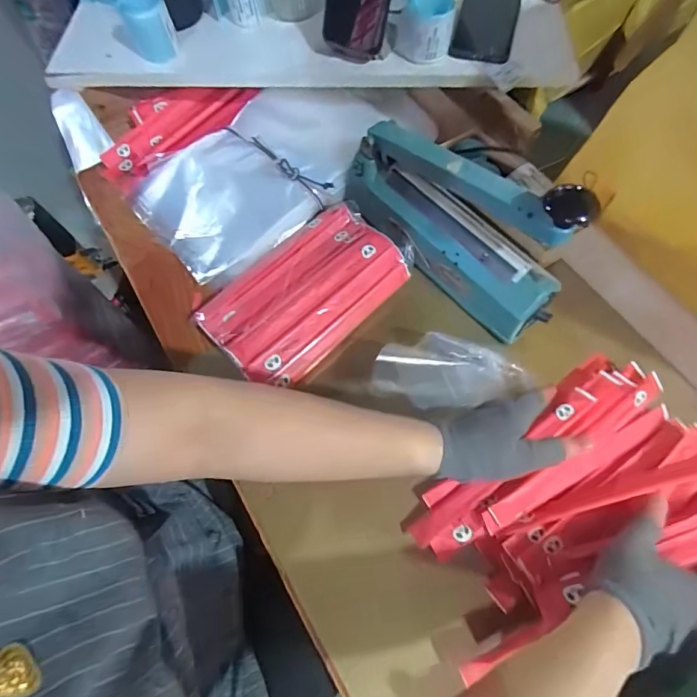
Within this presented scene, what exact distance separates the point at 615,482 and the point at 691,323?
0.198m

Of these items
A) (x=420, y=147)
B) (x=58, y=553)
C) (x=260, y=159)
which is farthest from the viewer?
(x=260, y=159)

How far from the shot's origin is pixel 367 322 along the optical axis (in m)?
0.523

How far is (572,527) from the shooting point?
384mm

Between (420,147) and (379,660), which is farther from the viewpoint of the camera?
(420,147)

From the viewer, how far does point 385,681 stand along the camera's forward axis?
389 millimetres

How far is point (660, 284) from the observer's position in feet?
1.411

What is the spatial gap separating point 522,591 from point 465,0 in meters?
0.746

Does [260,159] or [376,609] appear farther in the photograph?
[260,159]

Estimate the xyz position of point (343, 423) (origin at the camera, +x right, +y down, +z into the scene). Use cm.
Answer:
(-0.4, 5.9, 32.6)

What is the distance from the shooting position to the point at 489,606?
1.292 ft

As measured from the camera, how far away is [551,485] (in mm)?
408

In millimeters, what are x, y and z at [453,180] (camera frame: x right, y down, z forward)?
(105, -168, 392)

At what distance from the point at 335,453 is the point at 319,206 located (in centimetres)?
35.2

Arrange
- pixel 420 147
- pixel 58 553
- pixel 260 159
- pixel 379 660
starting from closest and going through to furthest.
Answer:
pixel 58 553
pixel 379 660
pixel 420 147
pixel 260 159

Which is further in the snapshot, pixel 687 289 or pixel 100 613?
pixel 687 289

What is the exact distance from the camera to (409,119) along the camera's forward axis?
22.52 inches

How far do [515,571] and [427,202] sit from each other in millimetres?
396

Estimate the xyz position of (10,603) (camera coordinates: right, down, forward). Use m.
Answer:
(-0.154, 0.116, 0.194)

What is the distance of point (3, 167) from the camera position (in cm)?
141.9

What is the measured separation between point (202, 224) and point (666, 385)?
60.3 cm

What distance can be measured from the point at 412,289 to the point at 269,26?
0.413 metres

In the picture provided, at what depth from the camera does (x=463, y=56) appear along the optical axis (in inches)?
19.21
